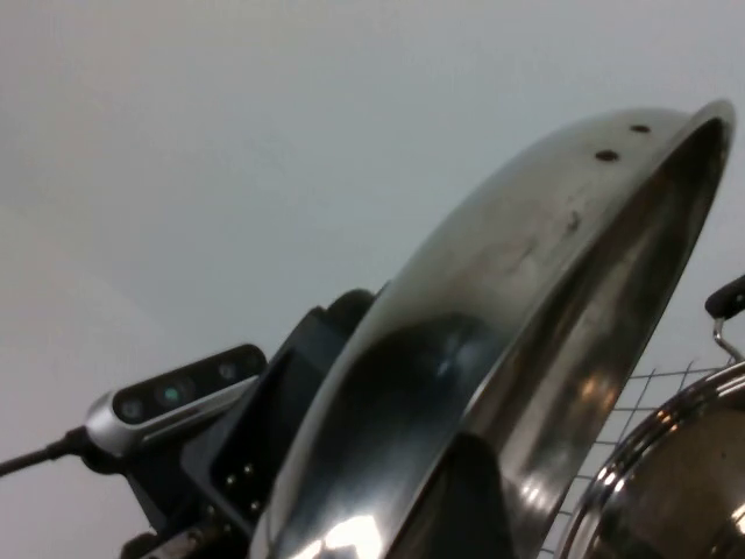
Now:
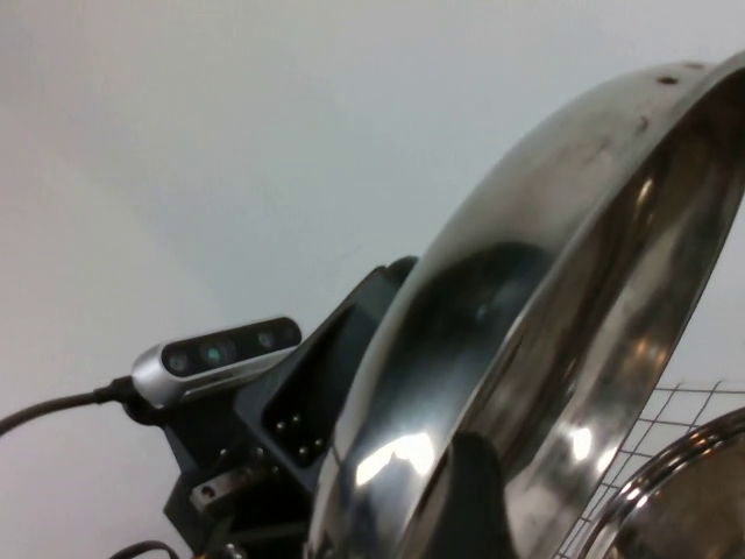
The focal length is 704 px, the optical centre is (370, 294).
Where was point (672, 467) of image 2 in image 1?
[642, 448]
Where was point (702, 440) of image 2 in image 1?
[667, 417]
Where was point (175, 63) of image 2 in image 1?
[124, 118]
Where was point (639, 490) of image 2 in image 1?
[615, 475]
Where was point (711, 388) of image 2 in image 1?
[685, 369]
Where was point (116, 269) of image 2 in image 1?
[91, 328]
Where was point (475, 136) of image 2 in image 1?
[421, 153]
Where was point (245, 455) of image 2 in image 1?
moved
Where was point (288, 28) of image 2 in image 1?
[228, 71]
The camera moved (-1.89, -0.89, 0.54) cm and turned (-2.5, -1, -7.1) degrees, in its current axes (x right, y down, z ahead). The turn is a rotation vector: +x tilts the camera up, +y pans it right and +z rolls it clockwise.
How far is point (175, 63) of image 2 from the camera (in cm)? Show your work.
Same point in image 1: (124, 118)
Lens distortion: small
Corrected for the turn = (124, 118) rotated by (2.5, 1, 7.1) degrees = (160, 57)
Parallax in x = 160 - 175 = -15 px
Pixels from centre = 160 - 370 = -210 px
Depth = (focal length * move right - pixels from centre * move ahead) / parallax = (704 * (-1.89) - (-210) * 0.54) / (-15) = (-1330.56 - (-113.4)) / (-15) = -1217.16 / (-15) = 81.1 cm
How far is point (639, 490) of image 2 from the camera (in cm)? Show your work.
Same point in image 1: (615, 475)
Lens distortion: small
Corrected for the turn = (615, 475) rotated by (2.5, 1, 7.1) degrees = (604, 473)
Parallax in x = 604 - 639 = -35 px
Pixels from centre = 604 - 370 = 234 px
Depth = (focal length * move right - pixels from centre * move ahead) / parallax = (704 * (-1.89) - 234 * 0.54) / (-35) = (-1330.56 - 126.36) / (-35) = -1456.92 / (-35) = 41.6 cm
